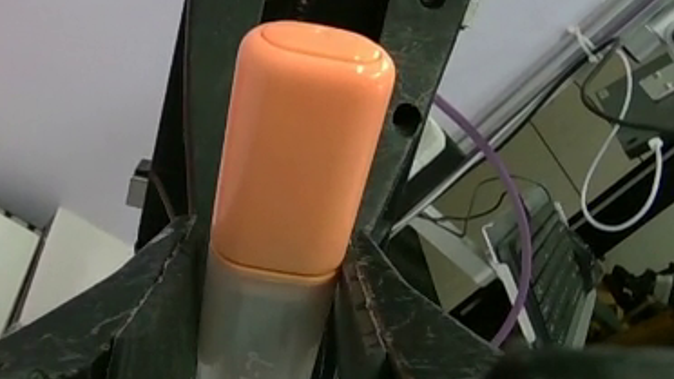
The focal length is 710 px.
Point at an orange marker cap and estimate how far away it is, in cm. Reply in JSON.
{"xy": [310, 84], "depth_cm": 10.4}
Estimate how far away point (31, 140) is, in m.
0.785
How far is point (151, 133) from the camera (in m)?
0.796
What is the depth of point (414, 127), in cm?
18.6
